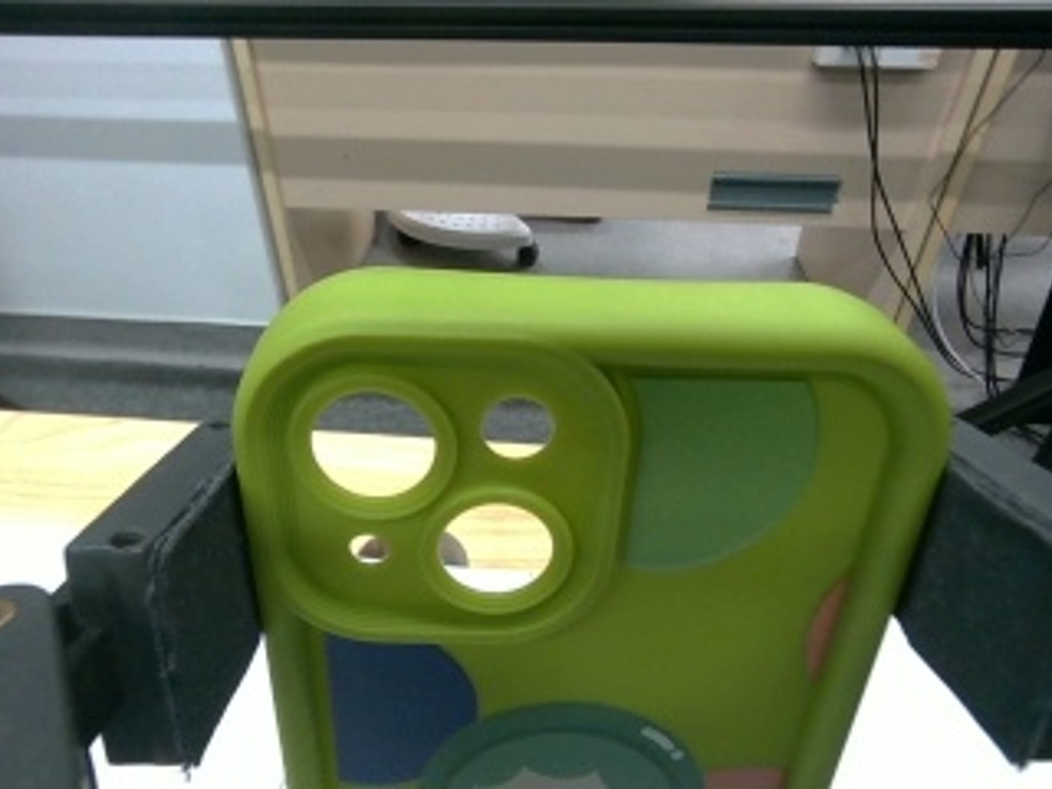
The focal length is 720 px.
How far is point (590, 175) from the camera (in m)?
1.240
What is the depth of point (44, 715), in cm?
4.9
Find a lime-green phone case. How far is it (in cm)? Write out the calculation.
Position in the image: (724, 484)
Endpoints: (251, 529), (918, 529)
Size in pixels = 918 - 251 = 667 px
Actual size: about 7.3 cm
Distance = focal length * actual size / size in pixels = 720 * 7.3 / 667 = 7.9 cm
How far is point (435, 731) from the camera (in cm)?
9.2
